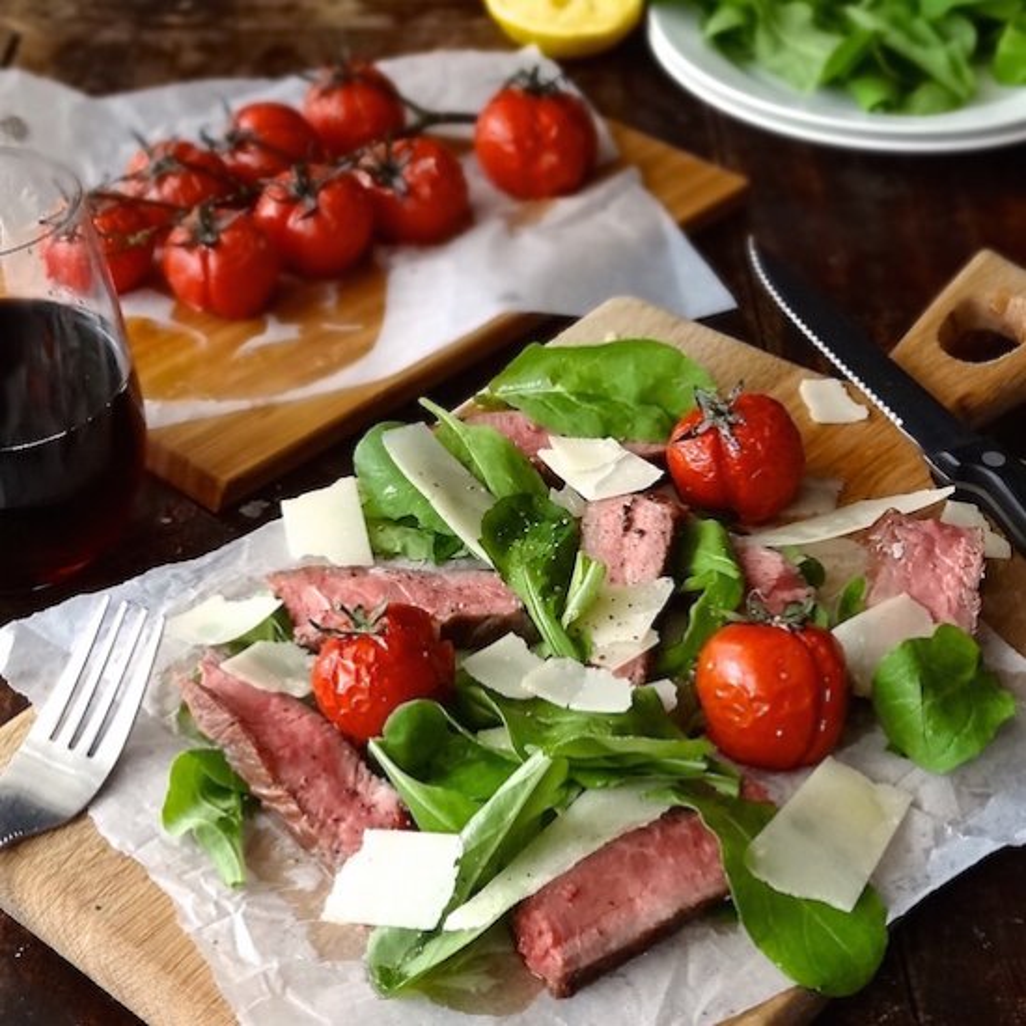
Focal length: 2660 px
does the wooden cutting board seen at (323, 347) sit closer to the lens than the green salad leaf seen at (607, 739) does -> no
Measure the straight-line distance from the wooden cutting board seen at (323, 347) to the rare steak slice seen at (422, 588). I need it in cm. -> 16.5
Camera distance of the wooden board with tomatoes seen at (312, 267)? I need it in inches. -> 34.5
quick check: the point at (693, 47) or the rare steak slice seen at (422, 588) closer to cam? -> rare steak slice seen at (422, 588)
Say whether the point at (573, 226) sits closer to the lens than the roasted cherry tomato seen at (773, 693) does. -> no
